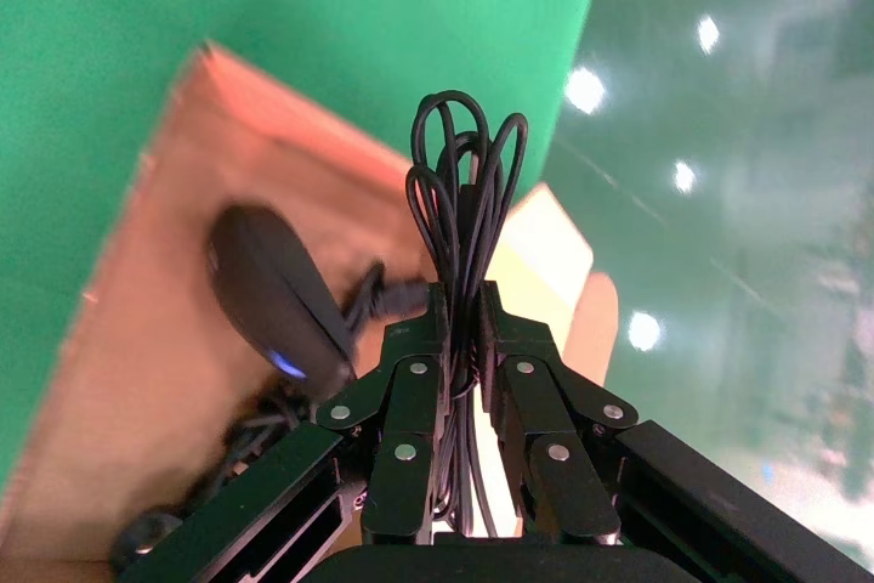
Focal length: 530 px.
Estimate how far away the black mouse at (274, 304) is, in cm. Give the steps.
Real size ~ 4.8 cm
Edge pixels: (235, 327), (322, 277)
Size in pixels = sqrt((322 - 235)**2 + (327 - 277)**2) = 100 px
Distance = focal length * real size / size in pixels = 530 * 4.8 / 100 = 25.4 cm
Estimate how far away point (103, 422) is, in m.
0.235
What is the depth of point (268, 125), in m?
0.266
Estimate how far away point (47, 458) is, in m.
0.224
